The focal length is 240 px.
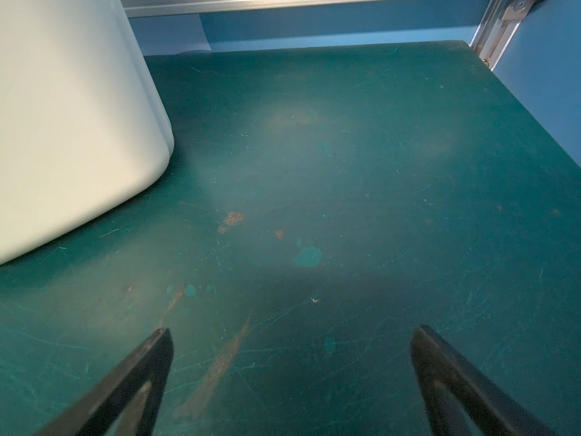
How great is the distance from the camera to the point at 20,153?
130mm

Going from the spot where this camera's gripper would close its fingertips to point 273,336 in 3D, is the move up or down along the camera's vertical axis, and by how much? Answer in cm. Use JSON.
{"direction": "down", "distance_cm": 2.3}

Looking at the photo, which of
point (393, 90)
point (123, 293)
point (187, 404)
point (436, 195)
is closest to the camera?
point (187, 404)

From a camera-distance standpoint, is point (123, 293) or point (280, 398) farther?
point (123, 293)

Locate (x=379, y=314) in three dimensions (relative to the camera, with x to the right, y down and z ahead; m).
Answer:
(0.056, 0.055, 0.159)

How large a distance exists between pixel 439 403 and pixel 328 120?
236 mm

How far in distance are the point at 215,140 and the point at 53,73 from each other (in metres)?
0.141

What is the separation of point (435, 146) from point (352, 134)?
7.9 cm

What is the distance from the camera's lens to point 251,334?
6.08 inches

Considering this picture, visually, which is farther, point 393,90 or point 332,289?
point 393,90

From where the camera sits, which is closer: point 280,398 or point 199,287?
point 280,398

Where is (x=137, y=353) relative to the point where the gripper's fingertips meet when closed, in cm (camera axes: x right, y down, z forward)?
(-4.6, -0.3, -1.8)

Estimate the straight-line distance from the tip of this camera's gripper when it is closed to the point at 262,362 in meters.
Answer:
0.061

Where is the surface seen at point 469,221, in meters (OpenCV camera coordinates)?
(0.137, 0.001, 0.191)

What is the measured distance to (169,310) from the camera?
16.3 cm

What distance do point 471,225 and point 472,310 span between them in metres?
0.062

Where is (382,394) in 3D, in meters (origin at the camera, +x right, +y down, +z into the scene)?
(0.049, 0.087, 0.138)

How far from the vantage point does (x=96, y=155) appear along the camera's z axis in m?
0.156

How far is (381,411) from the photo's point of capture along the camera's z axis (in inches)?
5.30

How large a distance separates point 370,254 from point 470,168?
0.128 m

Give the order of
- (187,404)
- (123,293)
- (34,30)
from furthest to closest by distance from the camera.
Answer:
(123,293) > (187,404) > (34,30)

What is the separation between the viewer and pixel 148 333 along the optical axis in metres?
0.156

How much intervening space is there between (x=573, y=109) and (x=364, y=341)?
1.088ft

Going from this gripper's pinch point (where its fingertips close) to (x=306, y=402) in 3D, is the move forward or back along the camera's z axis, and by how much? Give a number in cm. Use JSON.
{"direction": "forward", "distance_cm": 3.9}

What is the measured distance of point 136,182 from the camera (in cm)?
19.0

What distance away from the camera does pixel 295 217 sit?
0.198m

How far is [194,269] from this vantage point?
17.7 cm
